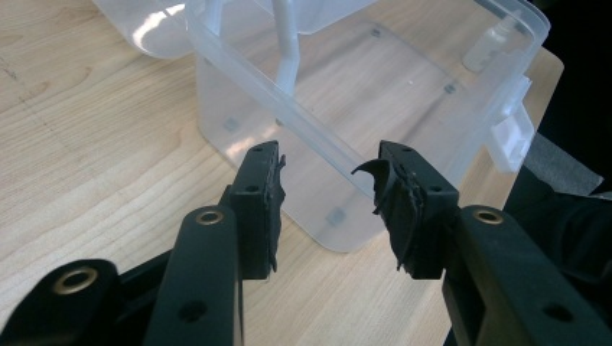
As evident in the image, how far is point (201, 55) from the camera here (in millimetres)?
196

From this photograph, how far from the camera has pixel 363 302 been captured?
0.734ft

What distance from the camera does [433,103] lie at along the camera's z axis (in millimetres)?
367

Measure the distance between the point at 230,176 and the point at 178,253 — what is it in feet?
0.614

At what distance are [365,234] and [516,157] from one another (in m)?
0.133

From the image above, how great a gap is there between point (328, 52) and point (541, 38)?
21.1 centimetres

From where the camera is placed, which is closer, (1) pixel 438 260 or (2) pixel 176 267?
(2) pixel 176 267

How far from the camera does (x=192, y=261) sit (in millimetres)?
61

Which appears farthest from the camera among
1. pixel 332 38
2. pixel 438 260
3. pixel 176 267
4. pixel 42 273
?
pixel 332 38

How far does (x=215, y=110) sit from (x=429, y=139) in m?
0.223

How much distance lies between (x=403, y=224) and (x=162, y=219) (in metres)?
0.181

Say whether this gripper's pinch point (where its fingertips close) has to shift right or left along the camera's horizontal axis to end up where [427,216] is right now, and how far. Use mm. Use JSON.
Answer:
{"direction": "right", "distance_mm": 27}

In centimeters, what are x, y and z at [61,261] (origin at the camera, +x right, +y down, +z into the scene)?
(-14.8, 5.3, 18.7)

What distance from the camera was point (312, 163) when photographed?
0.274m

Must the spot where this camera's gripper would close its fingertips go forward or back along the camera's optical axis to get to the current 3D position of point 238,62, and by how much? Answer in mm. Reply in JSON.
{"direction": "forward", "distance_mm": 61}

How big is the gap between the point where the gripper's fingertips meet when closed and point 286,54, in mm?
79

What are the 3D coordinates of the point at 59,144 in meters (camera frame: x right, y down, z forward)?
(-0.177, -0.020, 0.223)

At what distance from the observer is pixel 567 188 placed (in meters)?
1.300

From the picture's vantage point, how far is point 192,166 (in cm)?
24.3

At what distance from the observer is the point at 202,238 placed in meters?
0.068

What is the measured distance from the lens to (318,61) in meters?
0.348

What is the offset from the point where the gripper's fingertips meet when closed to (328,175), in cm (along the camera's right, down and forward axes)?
(1.5, 0.6, 16.5)

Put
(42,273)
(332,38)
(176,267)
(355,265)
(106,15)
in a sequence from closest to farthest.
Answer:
(176,267)
(42,273)
(355,265)
(106,15)
(332,38)

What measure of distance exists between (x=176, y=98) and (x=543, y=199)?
0.457 metres

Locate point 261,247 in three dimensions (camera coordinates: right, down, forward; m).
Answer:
(-0.012, 0.020, 0.083)

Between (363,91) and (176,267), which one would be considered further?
(363,91)
